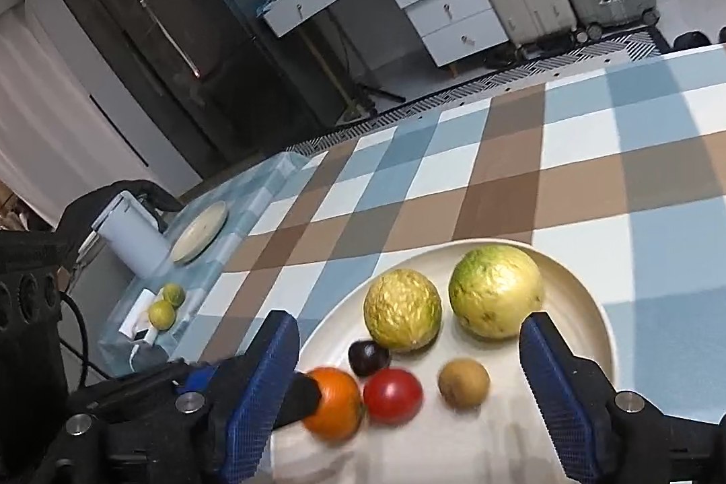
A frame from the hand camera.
Can you tell me whether the green-yellow fruit seen at [495, 291] or the red tomato seen at [393, 394] is smaller in real life?
the red tomato
Quick one: in the image, is the cream plate seen at [578, 298] right of the red tomato seen at [393, 394] or left of it?
right
is the cream plate seen at [578, 298] left or right of the wrinkled yellow fruit seen at [402, 309] in this picture?
right
Compared with the wrinkled yellow fruit seen at [402, 309], is the small plate seen at [198, 232] further right or left in the photo?
left
In this wrist-camera image, is the cream plate seen at [578, 298] farther from the camera than the white jug or closer to it?
closer
In image coordinates, must the cream plate seen at [578, 298] move up or down to reach the small brown fruit seen at [462, 382]?
down
To get the green-yellow fruit seen at [495, 291] over to the small plate seen at [198, 232], would it have to move closer to the camera or farther from the camera?
farther
